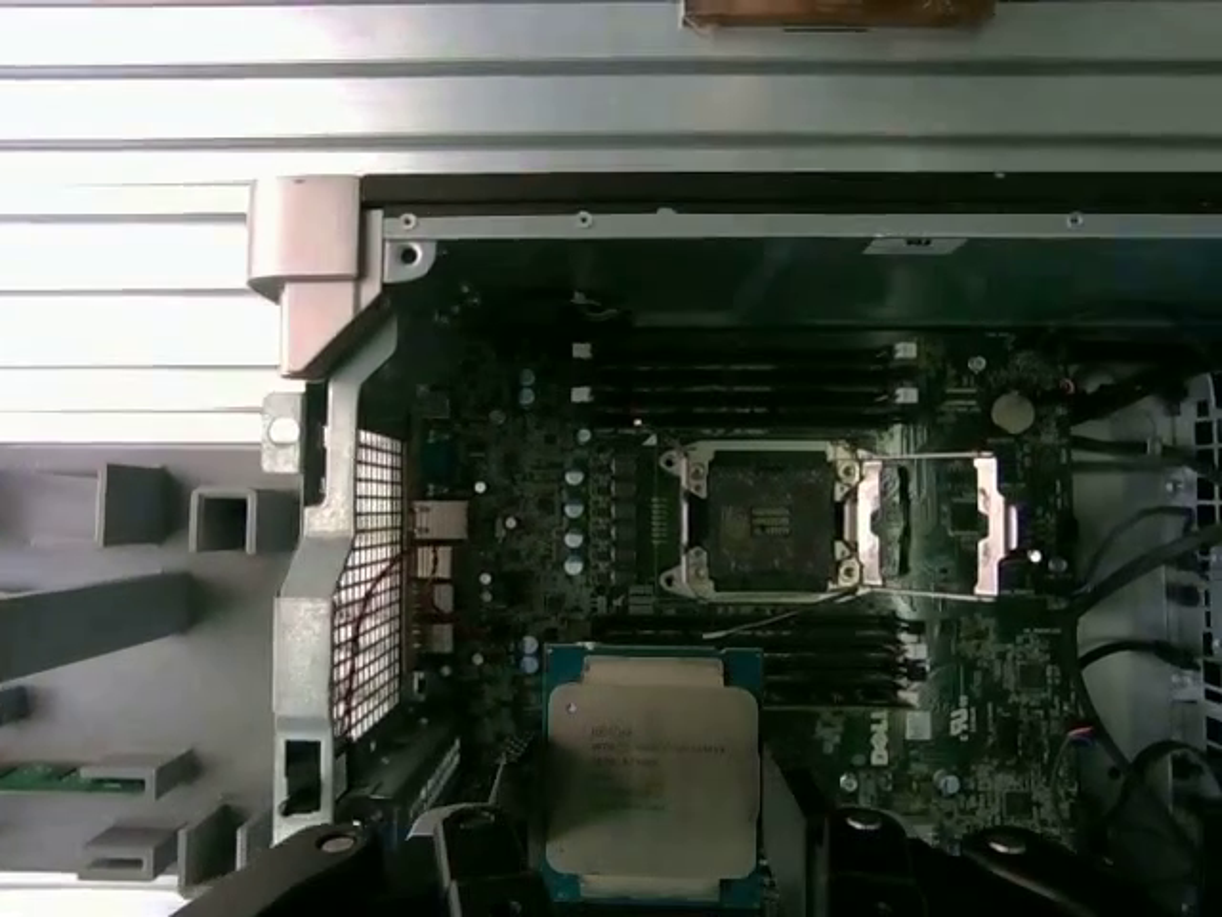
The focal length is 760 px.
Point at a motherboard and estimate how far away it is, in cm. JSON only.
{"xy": [837, 505], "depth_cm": 35.1}
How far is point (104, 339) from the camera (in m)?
0.387
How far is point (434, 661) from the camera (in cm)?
34.8
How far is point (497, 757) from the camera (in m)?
0.353
